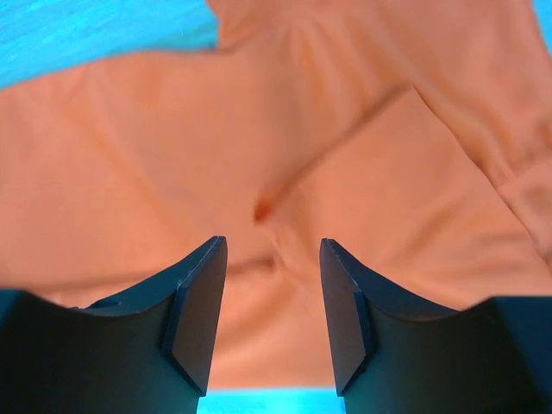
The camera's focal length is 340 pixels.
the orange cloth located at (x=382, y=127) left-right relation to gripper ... right
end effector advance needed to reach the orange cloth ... 10.7 cm
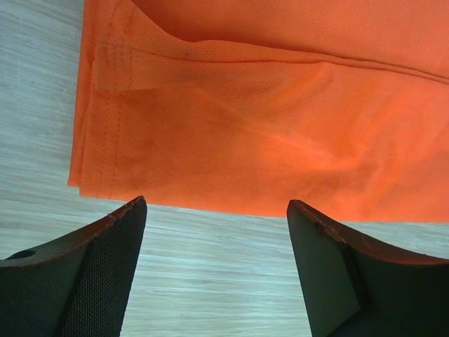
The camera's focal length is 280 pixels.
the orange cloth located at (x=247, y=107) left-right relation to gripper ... right
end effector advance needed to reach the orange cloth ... 6.1 cm
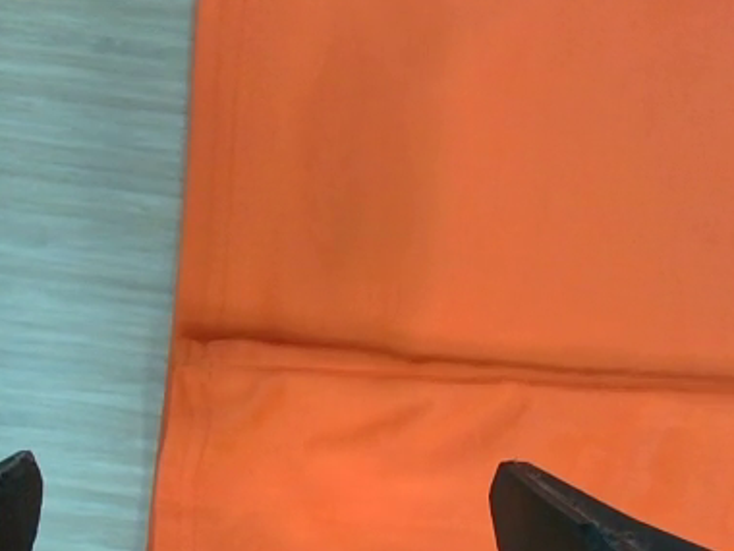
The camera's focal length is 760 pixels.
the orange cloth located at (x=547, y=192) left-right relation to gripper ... right
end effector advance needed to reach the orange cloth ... 14.4 cm
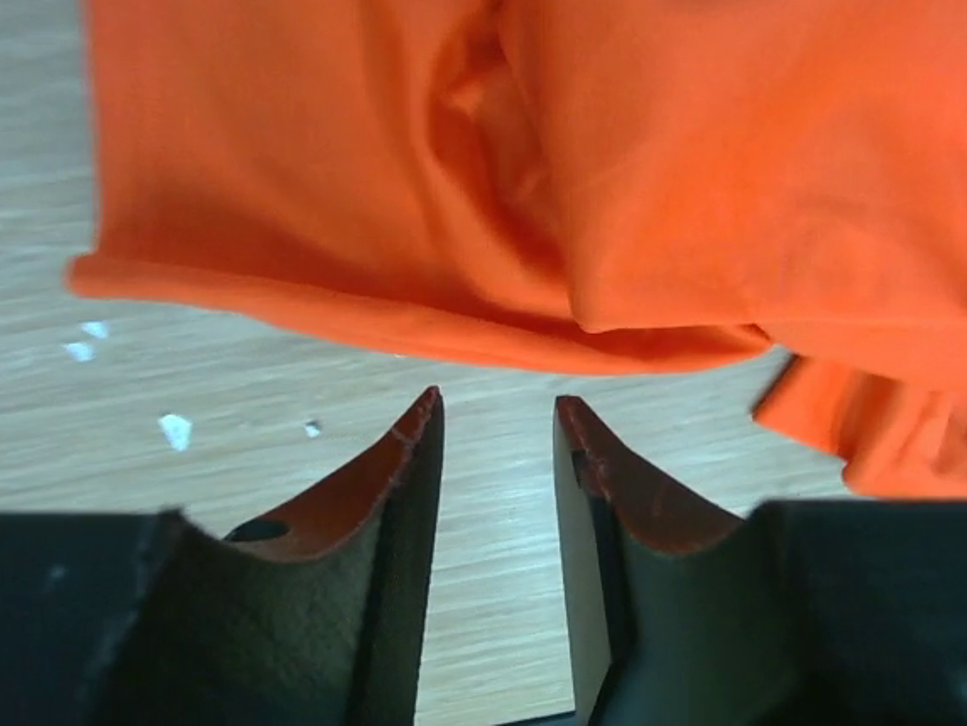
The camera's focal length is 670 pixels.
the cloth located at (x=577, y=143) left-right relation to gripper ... right
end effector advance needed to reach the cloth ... 5.7 cm
